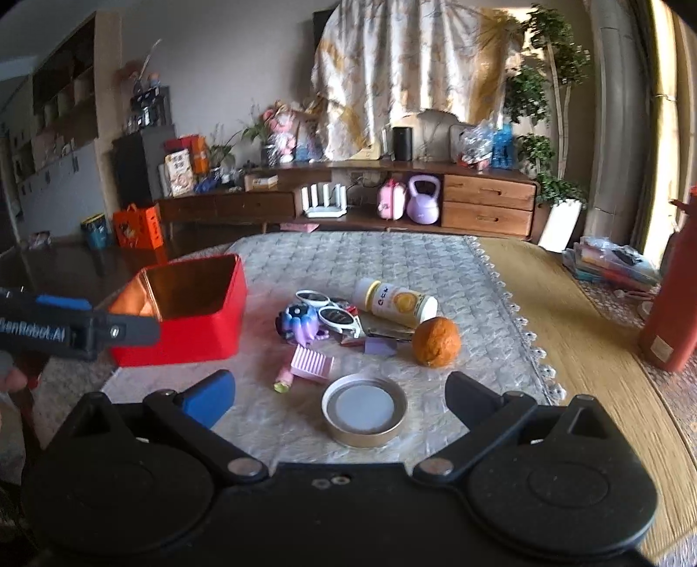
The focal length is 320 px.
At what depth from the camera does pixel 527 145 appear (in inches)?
58.66

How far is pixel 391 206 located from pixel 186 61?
196.8 cm

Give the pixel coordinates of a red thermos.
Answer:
(673, 314)

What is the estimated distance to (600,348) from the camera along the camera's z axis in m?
0.337

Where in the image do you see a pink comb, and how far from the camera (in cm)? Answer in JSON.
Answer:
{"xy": [307, 364], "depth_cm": 34.1}

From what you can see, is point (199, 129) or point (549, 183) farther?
point (199, 129)

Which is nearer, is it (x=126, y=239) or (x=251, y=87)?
(x=251, y=87)

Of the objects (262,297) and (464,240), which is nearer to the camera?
(262,297)

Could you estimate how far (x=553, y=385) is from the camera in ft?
0.966

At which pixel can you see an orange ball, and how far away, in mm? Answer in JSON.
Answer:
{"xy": [436, 341], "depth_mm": 318}

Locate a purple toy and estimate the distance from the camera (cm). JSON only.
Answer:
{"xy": [301, 325], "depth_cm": 36.1}

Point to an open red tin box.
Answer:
(187, 314)

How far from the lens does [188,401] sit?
0.298 ft

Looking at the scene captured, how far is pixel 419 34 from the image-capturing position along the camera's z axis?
1315 mm

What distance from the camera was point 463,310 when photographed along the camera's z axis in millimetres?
438

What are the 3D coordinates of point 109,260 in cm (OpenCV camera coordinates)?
(-181.5, -29.5, 204.4)

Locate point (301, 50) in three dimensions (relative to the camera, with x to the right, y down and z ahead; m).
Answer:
(-0.264, -1.580, 1.624)

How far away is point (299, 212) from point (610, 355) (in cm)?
180.8

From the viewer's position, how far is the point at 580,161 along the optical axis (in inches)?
54.04

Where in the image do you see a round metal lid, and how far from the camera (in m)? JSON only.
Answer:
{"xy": [365, 410], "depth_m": 0.277}

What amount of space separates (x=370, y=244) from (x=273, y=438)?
46.6cm

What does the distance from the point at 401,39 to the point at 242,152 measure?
1.335 metres

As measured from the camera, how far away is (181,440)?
65mm
